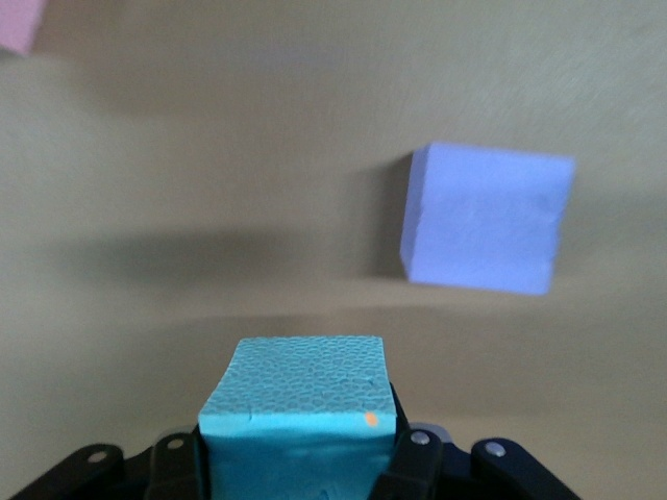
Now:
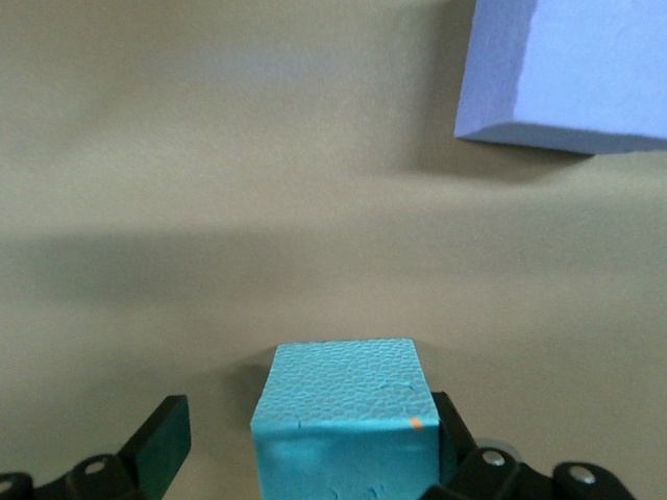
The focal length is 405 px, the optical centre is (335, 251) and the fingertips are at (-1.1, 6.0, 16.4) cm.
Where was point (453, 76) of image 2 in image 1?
[399, 218]
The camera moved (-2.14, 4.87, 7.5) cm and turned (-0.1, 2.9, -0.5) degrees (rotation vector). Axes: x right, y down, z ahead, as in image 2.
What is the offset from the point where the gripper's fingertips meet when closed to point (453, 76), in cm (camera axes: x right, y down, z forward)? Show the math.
Match in image 1: (399, 218)
Lens distortion: small
Without the rotation = (399, 218) rotated by (0.1, -2.9, 0.5) degrees = (378, 218)
Parallax in y = 218 - 76 = 142 px
Pixels from centre = 218 - 251 = -33 px
Depth = (focal length × move down - pixels from centre × move ahead) / parallax = (405 × 4.87 - (-33) × 7.5) / 142 = (1972.35 - (-247.5)) / 142 = 2219.85 / 142 = 15.6 cm
Right of the camera = (x - centre x) × depth / focal length = (453 - 335) × 15.6 / 405 = 4.5 cm
Down from the camera = (y - centre y) × depth / focal length = (76 - 251) × 15.6 / 405 = -6.7 cm
Offset = (right, down, depth) - fingertips = (4.5, -6.7, 15.6) - (-1.1, 6.0, 16.4) = (5.6, -12.7, -0.8) cm
Between the fingers? no
